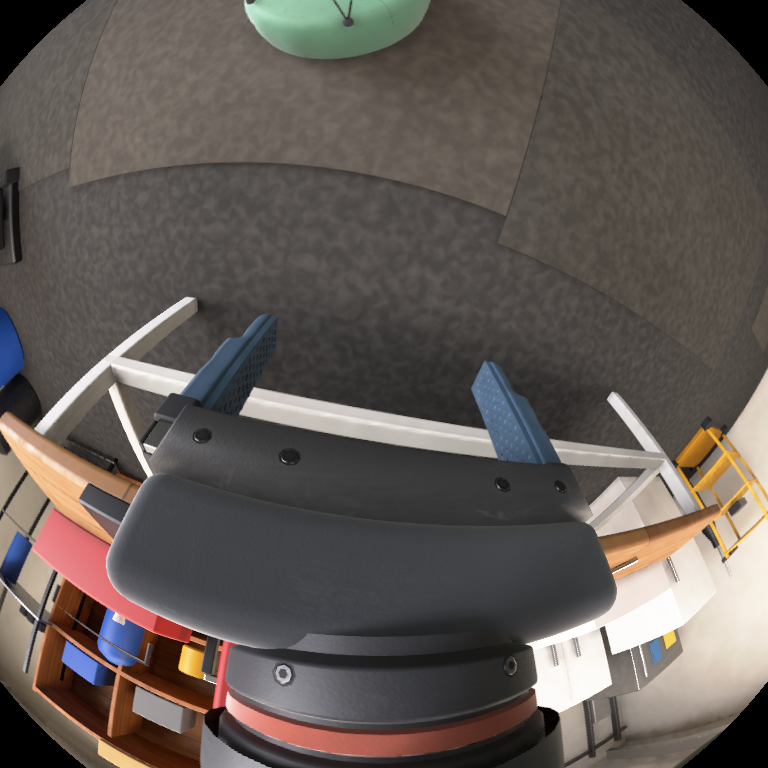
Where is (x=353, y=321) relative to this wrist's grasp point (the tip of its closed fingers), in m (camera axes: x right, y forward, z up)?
(-0.107, 0.872, 0.207)

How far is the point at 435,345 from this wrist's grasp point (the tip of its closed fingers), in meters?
0.956

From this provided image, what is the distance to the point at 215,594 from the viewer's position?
1.22 inches

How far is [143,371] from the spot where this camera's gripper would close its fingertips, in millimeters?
724

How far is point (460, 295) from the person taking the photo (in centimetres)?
96.4

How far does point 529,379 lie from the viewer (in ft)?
3.826

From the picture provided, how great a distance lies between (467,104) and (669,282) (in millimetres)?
1166

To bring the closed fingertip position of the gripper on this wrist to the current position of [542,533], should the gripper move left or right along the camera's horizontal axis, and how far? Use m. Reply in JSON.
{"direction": "right", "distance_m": 0.037}

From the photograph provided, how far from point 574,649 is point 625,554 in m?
2.009

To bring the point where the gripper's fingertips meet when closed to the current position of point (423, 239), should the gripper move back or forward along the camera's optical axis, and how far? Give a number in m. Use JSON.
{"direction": "forward", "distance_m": 0.704}

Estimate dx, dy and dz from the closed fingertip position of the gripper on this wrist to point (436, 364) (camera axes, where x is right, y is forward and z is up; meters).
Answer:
(0.206, 0.975, 0.060)

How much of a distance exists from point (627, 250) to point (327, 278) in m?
1.180

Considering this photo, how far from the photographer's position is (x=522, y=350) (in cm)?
108.6

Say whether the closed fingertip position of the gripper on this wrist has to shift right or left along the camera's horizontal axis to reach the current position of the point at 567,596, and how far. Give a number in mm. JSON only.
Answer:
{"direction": "right", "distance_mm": 39}

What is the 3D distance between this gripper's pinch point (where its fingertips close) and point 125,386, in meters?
0.871

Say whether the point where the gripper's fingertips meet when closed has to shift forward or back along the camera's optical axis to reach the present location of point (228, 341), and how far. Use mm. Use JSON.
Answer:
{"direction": "back", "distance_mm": 43}

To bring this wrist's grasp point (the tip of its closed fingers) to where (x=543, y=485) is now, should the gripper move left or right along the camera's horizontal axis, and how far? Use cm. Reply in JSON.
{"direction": "right", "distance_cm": 4.4}

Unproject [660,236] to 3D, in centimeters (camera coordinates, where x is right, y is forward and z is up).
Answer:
(117.3, 72.7, 62.6)

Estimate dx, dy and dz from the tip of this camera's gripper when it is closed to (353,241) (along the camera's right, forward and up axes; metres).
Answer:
(-0.096, 0.708, 0.441)

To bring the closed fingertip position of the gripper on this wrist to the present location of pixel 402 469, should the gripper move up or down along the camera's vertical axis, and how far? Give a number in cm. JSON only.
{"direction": "down", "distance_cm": 3.5}
